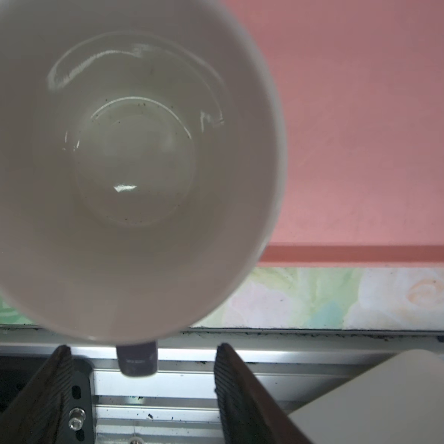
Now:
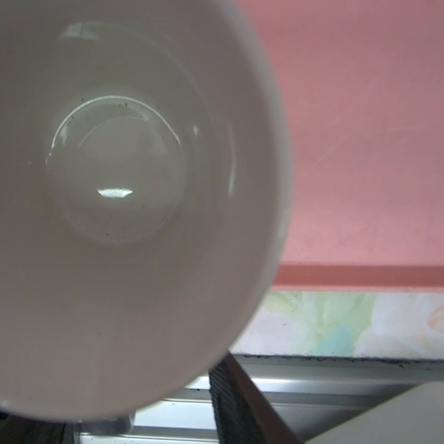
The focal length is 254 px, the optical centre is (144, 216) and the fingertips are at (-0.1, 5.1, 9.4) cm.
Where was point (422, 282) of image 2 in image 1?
[401, 259]
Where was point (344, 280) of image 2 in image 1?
[334, 258]
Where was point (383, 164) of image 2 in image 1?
[367, 155]
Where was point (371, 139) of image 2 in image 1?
[356, 134]
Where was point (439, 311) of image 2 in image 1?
[417, 286]
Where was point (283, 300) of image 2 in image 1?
[280, 278]
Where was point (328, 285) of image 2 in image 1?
[320, 261]
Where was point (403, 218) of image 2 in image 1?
[384, 203]
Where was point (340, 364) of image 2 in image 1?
[331, 339]
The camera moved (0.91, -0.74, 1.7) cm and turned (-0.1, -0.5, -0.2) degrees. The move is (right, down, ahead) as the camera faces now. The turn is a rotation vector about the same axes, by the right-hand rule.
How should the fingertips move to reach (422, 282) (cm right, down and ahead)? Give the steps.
In image 1: (401, 259)
Lens distortion: small
Corrected for the turn = (401, 259) rotated by (0.1, 0.5, 0.2) degrees = (405, 260)
Parallax in y = 260 - 282 = -22 px
Pixels from centre = 260 - 216 = 44 px
Depth = (focal length × move down - pixels from centre × move ahead) / parallax = (254 × (-0.74) - 44 × 1.7) / (-22) = (-187.96 - 74.8) / (-22) = -262.76 / (-22) = 11.9 cm
Right of the camera ≈ 13.1 cm
Down from the camera ≈ 2.9 cm
From the fingertips = (right, down, depth) - fingertips = (13.1, 2.9, 11.9) - (-0.1, 5.1, 9.4) = (13.2, -2.2, 2.5) cm
Would the fingertips close on that exact spot? no
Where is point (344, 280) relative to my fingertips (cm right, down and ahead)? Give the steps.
In image 1: (334, 258)
Lens distortion: small, but non-square pixels can throw off triangulation
Depth by eye ≈ 12.9 cm
Right of the camera ≈ 10.2 cm
Down from the camera ≈ 3.1 cm
From the fingertips = (right, down, depth) - fingertips = (10.2, 3.1, 12.9) - (-0.1, 5.1, 9.4) = (10.3, -2.0, 3.5) cm
Would the fingertips close on that exact spot? no
